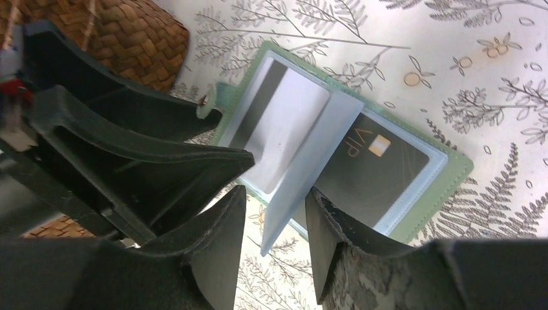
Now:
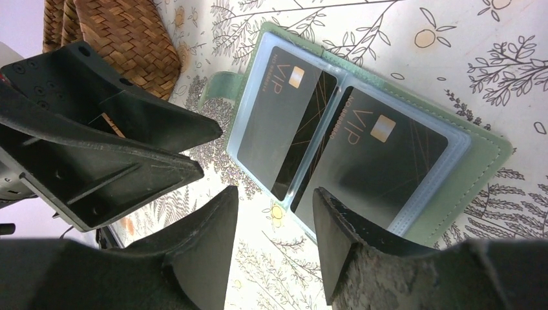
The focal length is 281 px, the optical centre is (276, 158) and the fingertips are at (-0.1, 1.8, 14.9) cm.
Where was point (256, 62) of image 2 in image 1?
[256, 76]
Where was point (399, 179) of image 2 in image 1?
[389, 185]
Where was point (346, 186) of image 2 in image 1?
[341, 189]
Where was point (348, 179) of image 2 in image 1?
[344, 184]
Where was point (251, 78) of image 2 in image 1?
[249, 90]
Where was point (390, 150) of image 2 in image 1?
[384, 163]
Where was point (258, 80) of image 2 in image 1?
[256, 93]
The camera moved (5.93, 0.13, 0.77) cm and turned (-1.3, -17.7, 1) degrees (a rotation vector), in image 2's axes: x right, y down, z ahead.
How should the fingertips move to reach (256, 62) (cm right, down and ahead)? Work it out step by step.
Match in image 1: (256, 76)
Lens distortion: small
Without the rotation = (256, 76) rotated by (1.3, 17.7, -1) degrees = (343, 66)
Disparity in x = 343 − 256 = 87 px
Pixels from centre = 343 − 276 = 67 px
Depth = (focal length × move right − pixels from centre × move ahead) / disparity = (281 × 5.93 − 67 × 0.77) / 87 = (1666.33 − 51.59) / 87 = 1614.74 / 87 = 18.6 cm
Right of the camera = (x − centre x) × depth / focal length = (256 − 276) × 18.6 / 281 = -1.3 cm
Down from the camera = (y − centre y) × depth / focal length = (62 − 158) × 18.6 / 281 = -6.4 cm
From the fingertips = (right, down, depth) − fingertips = (-1.3, -6.4, 18.6) − (-0.1, 1.8, 14.9) = (-1.2, -8.2, 3.7) cm
Between the fingers? no
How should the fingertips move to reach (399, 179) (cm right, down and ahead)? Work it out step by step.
Match in image 1: (389, 185)
Lens distortion: small
Without the rotation = (389, 185) rotated by (1.3, 17.7, -1) degrees = (509, 180)
Disparity in x = 509 − 399 = 110 px
Pixels from centre = 509 − 276 = 233 px
Depth = (focal length × move right − pixels from centre × move ahead) / disparity = (281 × 5.93 − 233 × 0.77) / 110 = (1666.33 − 179.41) / 110 = 1486.92 / 110 = 13.5 cm
Right of the camera = (x − centre x) × depth / focal length = (399 − 276) × 13.5 / 281 = 5.9 cm
Down from the camera = (y − centre y) × depth / focal length = (179 − 158) × 13.5 / 281 = 1.0 cm
From the fingertips = (right, down, depth) − fingertips = (5.9, 1.0, 13.5) − (-0.1, 1.8, 14.9) = (6.0, -0.8, -1.4) cm
Between the fingers? no
